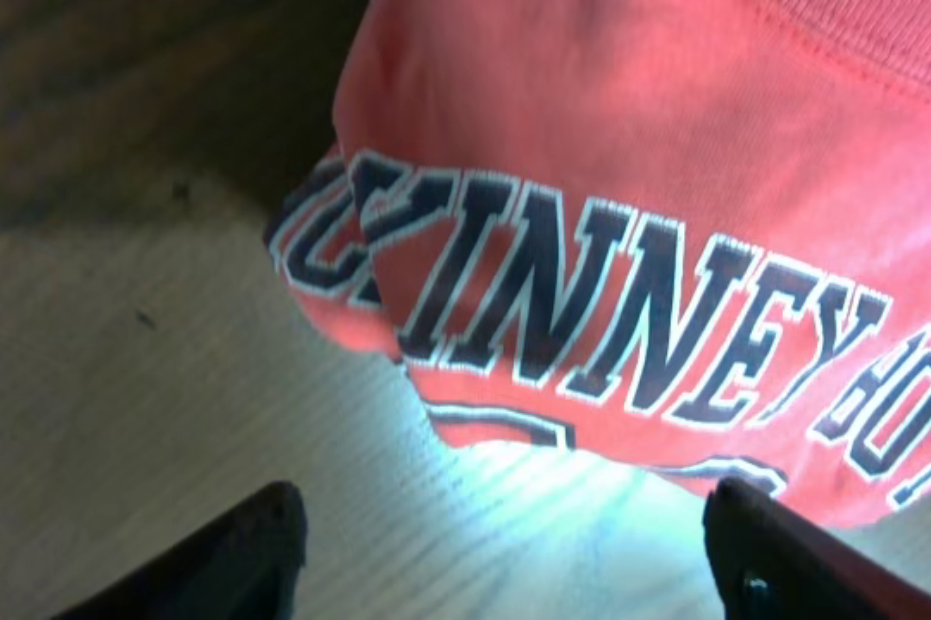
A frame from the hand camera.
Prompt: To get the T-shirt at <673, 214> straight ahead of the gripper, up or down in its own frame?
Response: Up

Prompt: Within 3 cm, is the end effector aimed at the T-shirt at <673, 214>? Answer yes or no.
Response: No

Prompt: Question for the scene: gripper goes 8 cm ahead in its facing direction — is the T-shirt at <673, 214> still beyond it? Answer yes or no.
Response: No

